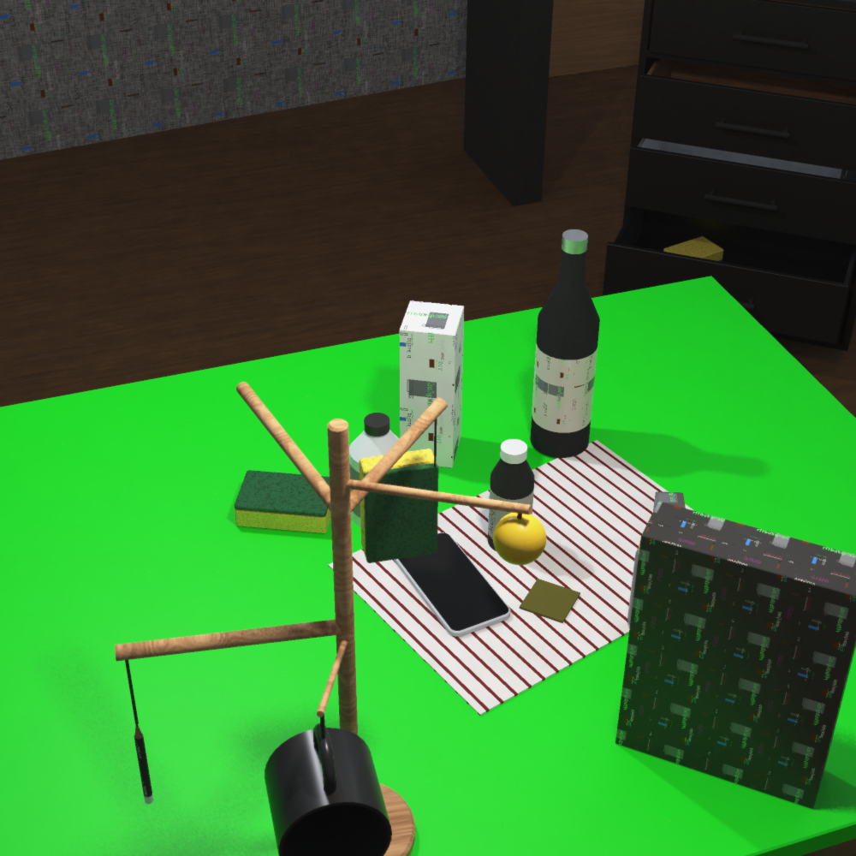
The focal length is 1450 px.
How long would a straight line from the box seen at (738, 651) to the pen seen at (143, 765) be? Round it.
Roughly 2 feet.

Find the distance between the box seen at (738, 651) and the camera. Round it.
Its depth is about 4 feet.

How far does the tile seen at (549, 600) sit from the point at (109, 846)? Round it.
2 feet

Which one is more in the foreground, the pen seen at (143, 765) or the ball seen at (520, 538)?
The ball, it seems.

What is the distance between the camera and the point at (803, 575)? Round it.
Maybe 4 feet.

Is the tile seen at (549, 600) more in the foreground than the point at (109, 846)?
No.

